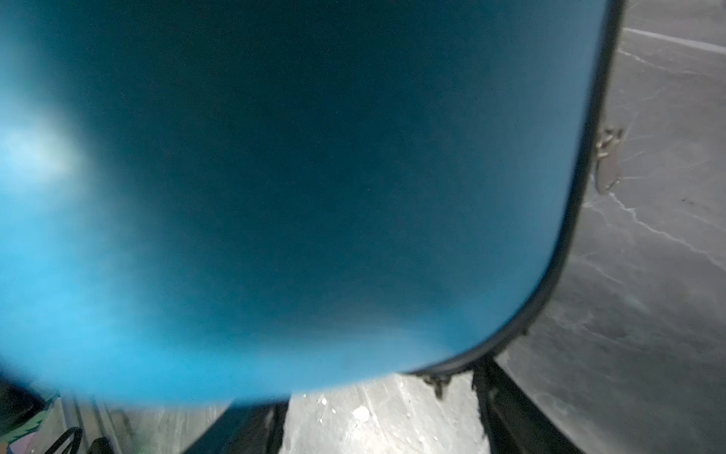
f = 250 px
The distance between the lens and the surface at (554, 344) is 152mm.
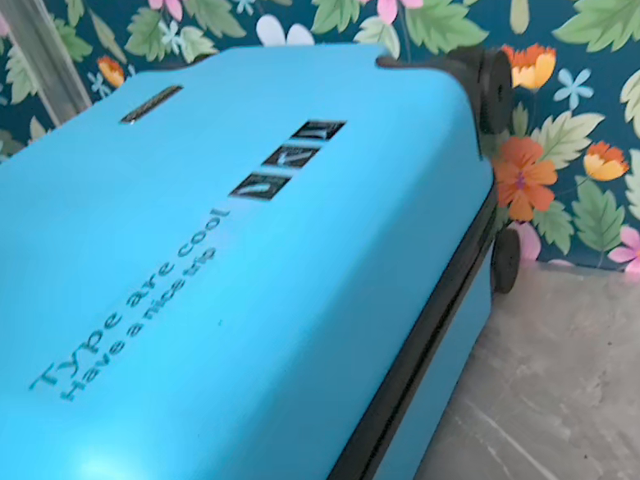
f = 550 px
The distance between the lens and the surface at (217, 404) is 202mm.
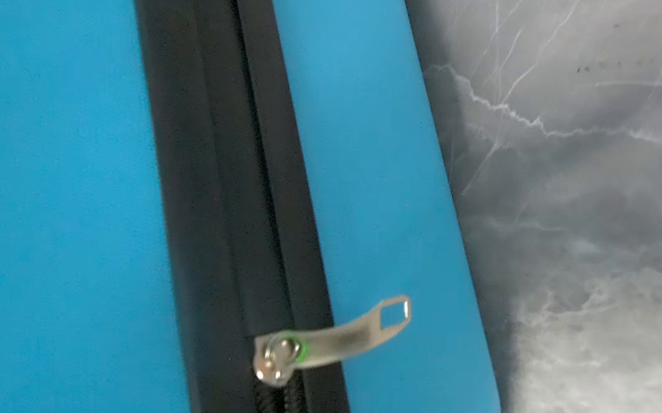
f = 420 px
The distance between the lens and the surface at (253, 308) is 109mm.
